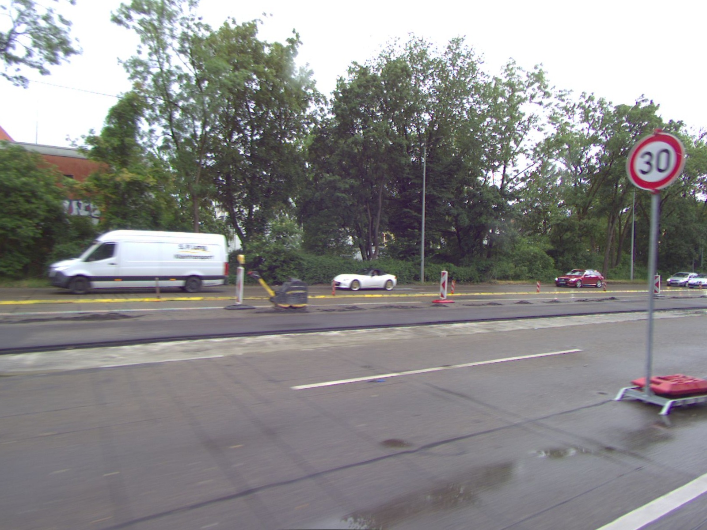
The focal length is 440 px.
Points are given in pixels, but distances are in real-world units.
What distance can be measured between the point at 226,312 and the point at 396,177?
2461 centimetres

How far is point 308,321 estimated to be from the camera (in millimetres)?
10162

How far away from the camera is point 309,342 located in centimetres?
835

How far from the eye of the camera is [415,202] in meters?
32.8

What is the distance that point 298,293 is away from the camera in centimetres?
1302

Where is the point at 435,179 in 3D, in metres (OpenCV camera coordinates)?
(5.93, -5.89, 31.79)

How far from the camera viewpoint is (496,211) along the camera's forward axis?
1313 inches

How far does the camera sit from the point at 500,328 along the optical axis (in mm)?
10215

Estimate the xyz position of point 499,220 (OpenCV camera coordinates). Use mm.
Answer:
(11114, -3276, 33674)

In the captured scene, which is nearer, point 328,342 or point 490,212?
point 328,342

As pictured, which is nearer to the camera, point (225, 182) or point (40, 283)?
point (40, 283)

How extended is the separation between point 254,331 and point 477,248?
106 ft

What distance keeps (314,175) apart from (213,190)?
7.83 metres

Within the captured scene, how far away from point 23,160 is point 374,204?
19718 millimetres

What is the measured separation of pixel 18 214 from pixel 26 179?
1540 mm

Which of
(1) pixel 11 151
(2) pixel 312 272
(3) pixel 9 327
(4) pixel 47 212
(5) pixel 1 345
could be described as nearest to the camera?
(5) pixel 1 345

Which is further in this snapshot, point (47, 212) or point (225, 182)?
point (225, 182)

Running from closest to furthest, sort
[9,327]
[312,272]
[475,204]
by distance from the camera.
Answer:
[9,327] → [312,272] → [475,204]

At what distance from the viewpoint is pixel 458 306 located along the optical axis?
1461 centimetres

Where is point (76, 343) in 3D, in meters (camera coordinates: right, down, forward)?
(-4.76, 1.30, 7.25)

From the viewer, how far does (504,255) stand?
138 feet

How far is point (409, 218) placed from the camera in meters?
33.7

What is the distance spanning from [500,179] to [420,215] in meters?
9.47
